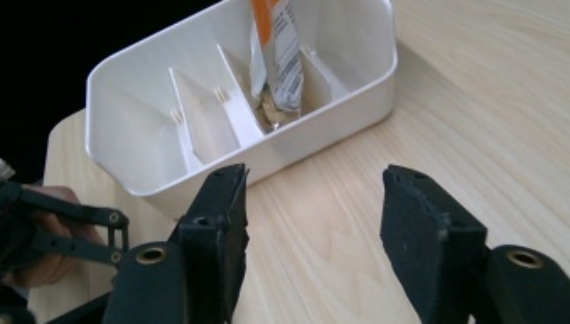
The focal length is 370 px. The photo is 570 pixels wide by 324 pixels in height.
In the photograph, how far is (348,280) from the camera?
0.767 ft

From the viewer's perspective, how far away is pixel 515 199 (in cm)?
23.5

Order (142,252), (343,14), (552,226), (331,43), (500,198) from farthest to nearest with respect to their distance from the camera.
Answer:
(331,43), (343,14), (500,198), (552,226), (142,252)

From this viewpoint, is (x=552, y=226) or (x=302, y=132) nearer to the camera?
(x=552, y=226)

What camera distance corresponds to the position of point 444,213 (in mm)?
75

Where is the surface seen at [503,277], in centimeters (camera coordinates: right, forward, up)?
(3.7, 6.2, -2.0)

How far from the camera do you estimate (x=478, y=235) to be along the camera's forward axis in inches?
2.77

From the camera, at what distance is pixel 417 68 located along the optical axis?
0.338m

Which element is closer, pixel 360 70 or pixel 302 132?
pixel 302 132

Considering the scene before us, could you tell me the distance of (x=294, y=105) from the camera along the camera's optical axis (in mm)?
272

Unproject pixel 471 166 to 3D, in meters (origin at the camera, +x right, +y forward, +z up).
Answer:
(0.131, 0.259, -0.003)

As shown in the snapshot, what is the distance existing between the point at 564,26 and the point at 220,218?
0.373 m

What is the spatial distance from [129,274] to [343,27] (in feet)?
1.082

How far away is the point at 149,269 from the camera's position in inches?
2.52

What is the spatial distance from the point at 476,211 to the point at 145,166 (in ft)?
0.859

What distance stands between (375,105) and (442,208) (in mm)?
215

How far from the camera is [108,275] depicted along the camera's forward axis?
0.292 m
